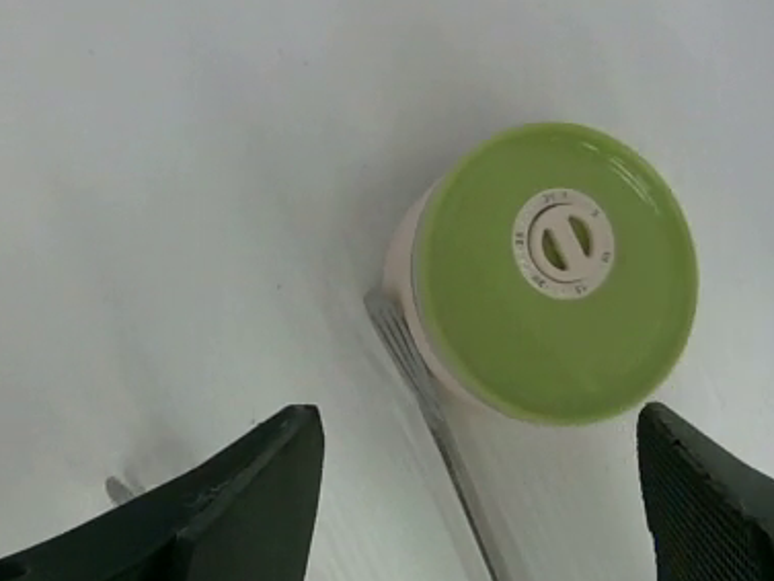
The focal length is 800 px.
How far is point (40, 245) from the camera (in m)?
0.297
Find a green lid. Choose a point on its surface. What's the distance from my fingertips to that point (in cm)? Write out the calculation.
Where the fingertips would meet: at (473, 425), depth ≈ 14.9 cm
Green lid: at (555, 253), depth ≈ 29.0 cm
Forward = object depth - fingertip depth = 29.0 - 14.9 = 14.1 cm
Right of the fingertips ≈ 3.0 cm
Down from the fingertips ≈ -4.4 cm
Straight-line distance = sqrt(forward^2 + right^2 + down^2) = sqrt(14.1^2 + 3.0^2 + (-4.4)^2) = 15.1 cm
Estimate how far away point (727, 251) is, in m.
0.396
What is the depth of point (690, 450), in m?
0.118
